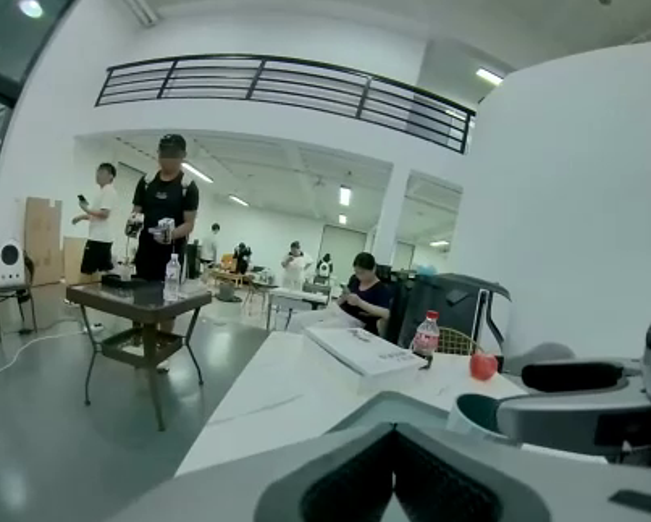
Which object lies further away from the lens, pixel (385, 248) or pixel (244, 181)? Tell me briefly. Answer: Comparing pixel (385, 248) with pixel (244, 181), the object at greater depth is pixel (244, 181).
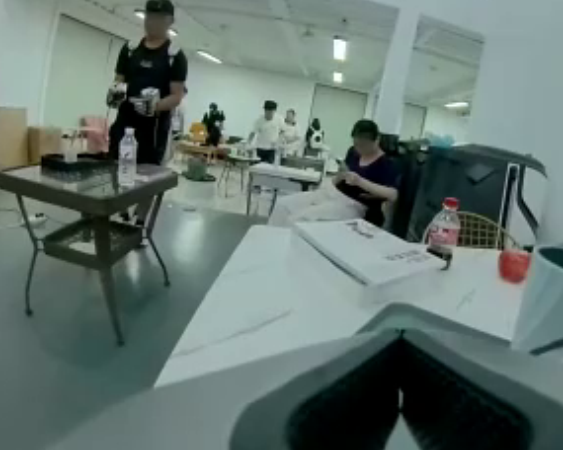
Which object lies further away from the lens, pixel (382, 156) or pixel (273, 18)? Tell me briefly. Answer: Comparing pixel (382, 156) with pixel (273, 18), the object at greater depth is pixel (273, 18).
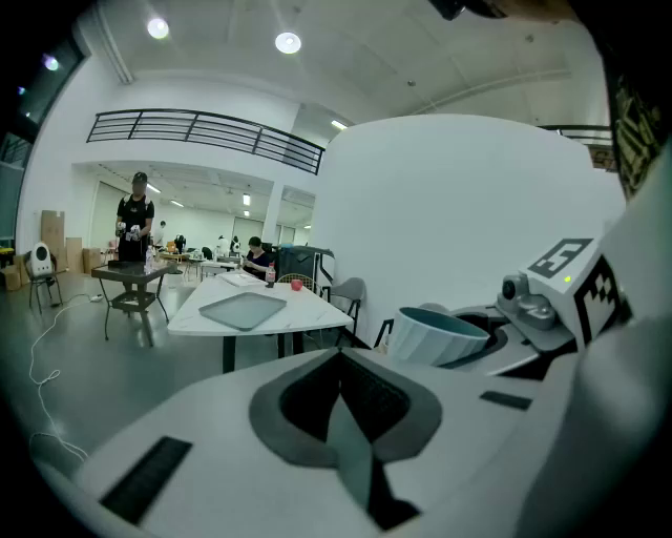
Which object lies further away from the lens, pixel (398, 183) or pixel (209, 187)? Tell me briefly. Answer: Comparing pixel (398, 183) with pixel (209, 187), the object at greater depth is pixel (209, 187).
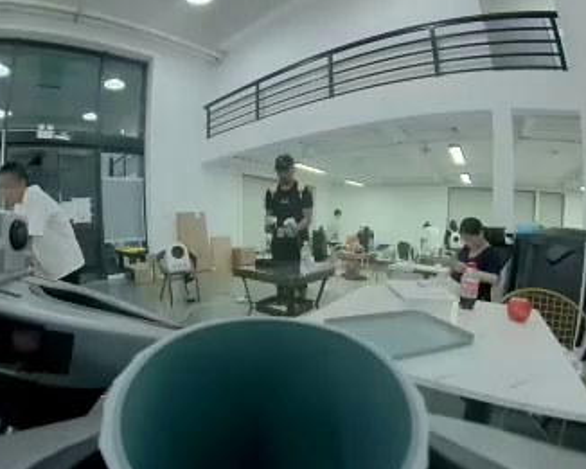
Which object lies further away from the lens, pixel (169, 236) or pixel (239, 176)? Tell me briefly. Answer: Comparing pixel (169, 236) with pixel (239, 176), the object at greater depth is pixel (239, 176).
